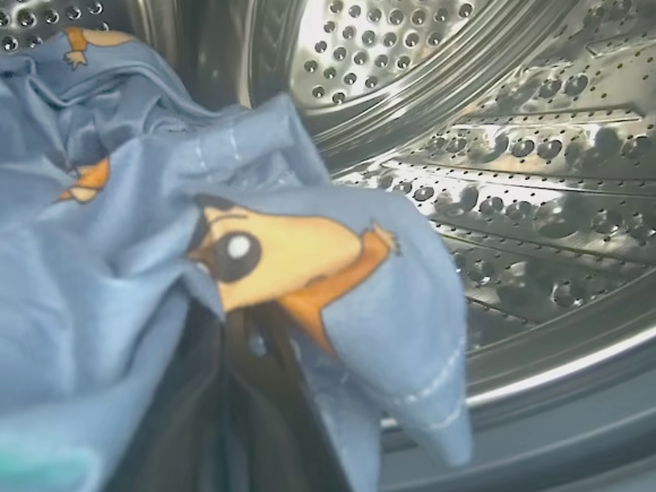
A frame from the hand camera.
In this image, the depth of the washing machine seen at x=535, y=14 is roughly 0.375 metres.
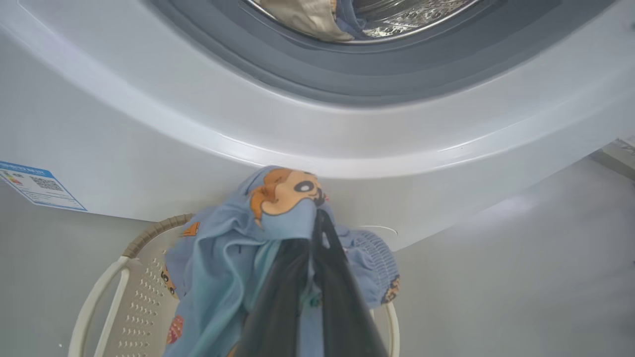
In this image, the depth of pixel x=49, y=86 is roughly 0.149 metres.
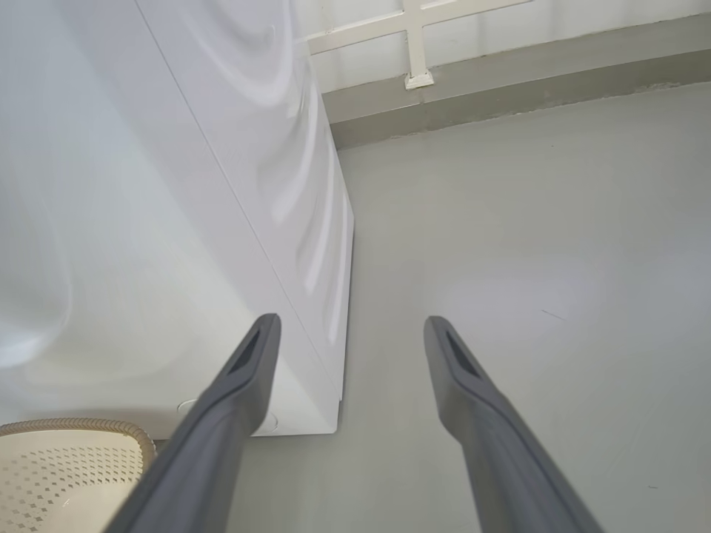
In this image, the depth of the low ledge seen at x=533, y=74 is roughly 0.644 metres.
